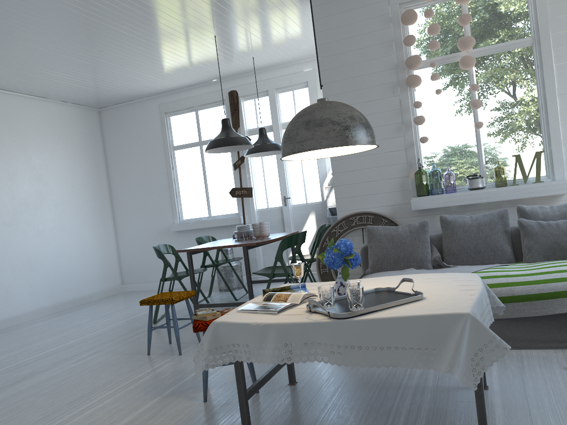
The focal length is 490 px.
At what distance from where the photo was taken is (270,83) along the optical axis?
27.4 feet

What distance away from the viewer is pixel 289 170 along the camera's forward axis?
844 cm

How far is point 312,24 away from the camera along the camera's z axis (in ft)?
21.6

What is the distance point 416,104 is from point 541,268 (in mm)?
2086

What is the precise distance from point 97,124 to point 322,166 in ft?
15.4

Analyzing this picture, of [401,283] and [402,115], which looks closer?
[401,283]

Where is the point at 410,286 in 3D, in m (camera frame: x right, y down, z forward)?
(0.79, 0.40, 3.04)

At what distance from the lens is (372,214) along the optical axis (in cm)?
548

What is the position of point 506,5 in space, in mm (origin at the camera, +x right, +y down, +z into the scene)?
(2252, -2186, 4962)

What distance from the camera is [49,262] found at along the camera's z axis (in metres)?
8.25

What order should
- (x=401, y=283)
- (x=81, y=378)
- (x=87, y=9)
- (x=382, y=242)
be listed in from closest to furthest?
(x=401, y=283), (x=81, y=378), (x=382, y=242), (x=87, y=9)

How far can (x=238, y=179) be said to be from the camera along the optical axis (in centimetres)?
872

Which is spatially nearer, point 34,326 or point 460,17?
point 460,17

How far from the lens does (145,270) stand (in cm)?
961

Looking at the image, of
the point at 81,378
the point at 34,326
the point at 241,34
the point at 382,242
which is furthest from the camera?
the point at 34,326

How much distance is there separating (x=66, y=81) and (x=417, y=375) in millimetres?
6938

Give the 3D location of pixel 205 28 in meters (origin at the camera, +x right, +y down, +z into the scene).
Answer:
(-0.99, -2.46, 6.25)

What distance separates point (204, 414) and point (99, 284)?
6716mm

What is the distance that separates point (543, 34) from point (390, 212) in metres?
2.29

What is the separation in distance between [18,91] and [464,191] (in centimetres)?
702

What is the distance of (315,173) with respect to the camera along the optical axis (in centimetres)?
827

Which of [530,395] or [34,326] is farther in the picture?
[34,326]

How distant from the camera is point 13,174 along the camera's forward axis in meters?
7.79
